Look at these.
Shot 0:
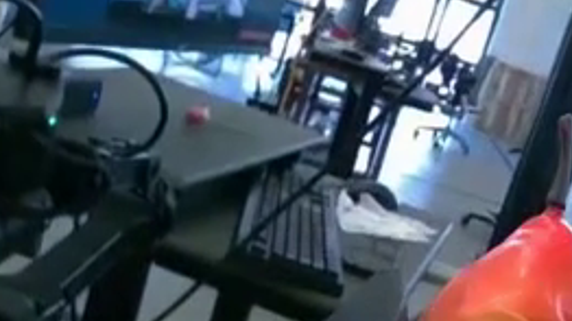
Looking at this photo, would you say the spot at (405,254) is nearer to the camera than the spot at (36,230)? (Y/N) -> N
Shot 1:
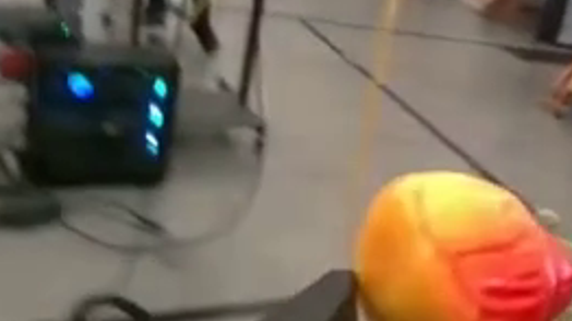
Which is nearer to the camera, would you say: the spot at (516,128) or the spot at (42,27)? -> the spot at (42,27)
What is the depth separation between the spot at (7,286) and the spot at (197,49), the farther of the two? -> 1.957 metres
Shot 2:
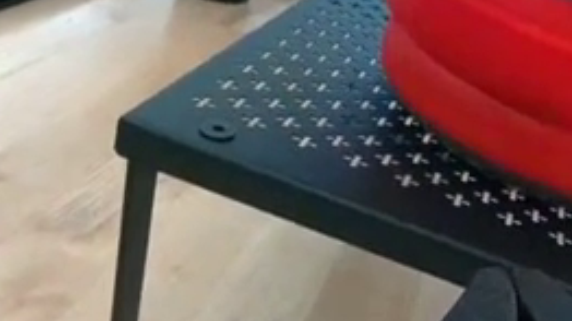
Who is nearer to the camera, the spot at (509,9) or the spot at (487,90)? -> the spot at (509,9)
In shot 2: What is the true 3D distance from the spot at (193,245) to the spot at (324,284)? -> 0.068 metres
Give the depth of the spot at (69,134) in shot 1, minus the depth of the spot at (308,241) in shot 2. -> 2.232 metres
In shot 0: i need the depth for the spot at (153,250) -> 0.989 metres
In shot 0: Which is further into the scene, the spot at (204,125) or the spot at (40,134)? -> the spot at (204,125)
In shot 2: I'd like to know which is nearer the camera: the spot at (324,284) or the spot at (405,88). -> the spot at (405,88)
